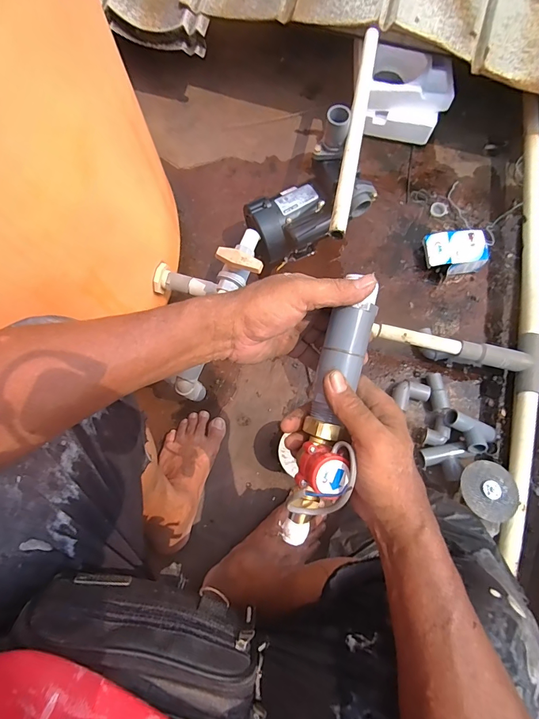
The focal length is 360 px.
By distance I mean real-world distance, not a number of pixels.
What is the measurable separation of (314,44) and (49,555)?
119.8 centimetres

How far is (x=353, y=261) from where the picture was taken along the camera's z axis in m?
0.833

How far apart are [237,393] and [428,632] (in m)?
0.543

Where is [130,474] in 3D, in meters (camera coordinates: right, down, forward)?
(-0.152, 0.125, 0.395)

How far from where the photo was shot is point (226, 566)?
607 mm

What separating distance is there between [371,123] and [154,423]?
85.6 centimetres

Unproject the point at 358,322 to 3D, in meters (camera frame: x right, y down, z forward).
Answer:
(0.081, -0.033, 0.328)

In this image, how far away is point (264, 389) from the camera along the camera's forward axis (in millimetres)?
761

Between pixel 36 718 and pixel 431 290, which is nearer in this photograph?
pixel 36 718

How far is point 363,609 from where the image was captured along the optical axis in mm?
357

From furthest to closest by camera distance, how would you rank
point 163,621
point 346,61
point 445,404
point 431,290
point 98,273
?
point 346,61 → point 431,290 → point 445,404 → point 98,273 → point 163,621

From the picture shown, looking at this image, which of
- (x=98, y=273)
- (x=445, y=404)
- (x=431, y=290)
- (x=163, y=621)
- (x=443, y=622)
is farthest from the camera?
(x=431, y=290)

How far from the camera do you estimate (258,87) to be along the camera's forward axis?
98.2cm

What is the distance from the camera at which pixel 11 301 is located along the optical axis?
41.9 cm

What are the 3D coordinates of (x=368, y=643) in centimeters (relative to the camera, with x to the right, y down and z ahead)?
(8.9, 25.5, 32.5)

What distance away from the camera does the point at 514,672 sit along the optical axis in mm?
284

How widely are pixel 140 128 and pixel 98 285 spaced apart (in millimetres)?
247

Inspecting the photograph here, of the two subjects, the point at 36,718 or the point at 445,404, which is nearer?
the point at 36,718

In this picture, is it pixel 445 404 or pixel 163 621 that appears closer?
pixel 163 621

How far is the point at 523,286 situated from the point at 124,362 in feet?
2.596

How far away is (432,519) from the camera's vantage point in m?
0.284

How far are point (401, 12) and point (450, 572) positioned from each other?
3.140ft

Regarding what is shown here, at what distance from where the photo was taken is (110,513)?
356 millimetres
